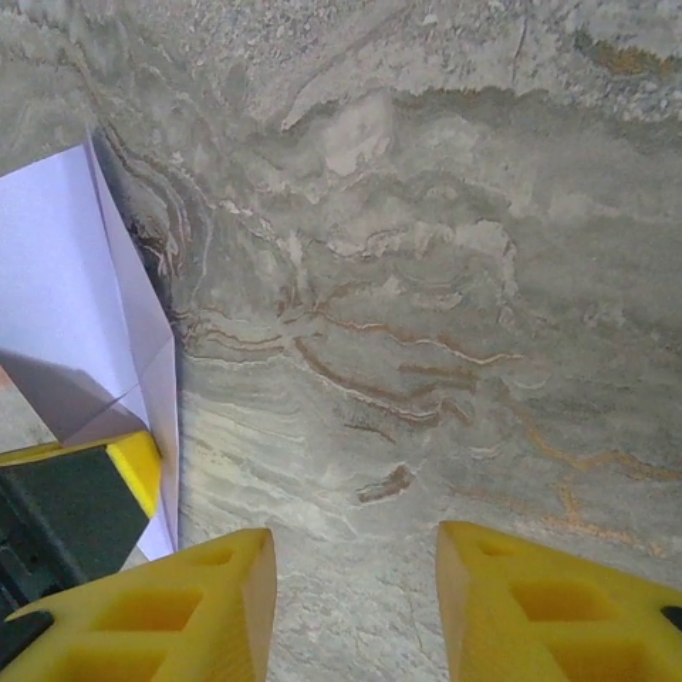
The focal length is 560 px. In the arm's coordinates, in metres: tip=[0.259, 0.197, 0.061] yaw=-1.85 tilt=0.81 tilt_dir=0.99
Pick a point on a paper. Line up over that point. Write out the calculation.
Paper: at (33, 256)
Going straight down, the gripper lands at: (503, 462)
Error right in the picture ≈ -0.219 m
Error up in the picture ≈ 0.041 m
Picture right, in the arm's axes = (cos(yaw), sin(yaw)) = (cos(-1.85), sin(-1.85)) = (-0.276, -0.961)
Picture up, in the arm's axes = (-sin(yaw), cos(yaw)) = (0.961, -0.276)
Move = error right × picture right + error up × picture up = -0.219 × (-0.276, -0.961) + 0.041 × (0.961, -0.276) = (0.100, 0.199) m
Goal = tip + move = (0.259, 0.197) + (0.100, 0.199) = (0.359, 0.396) m
Distance to move = √(0.100² + 0.199²) = 0.223 m
Lined up already (within 0.02 m)? 0.223 ≥ 0.02, so no
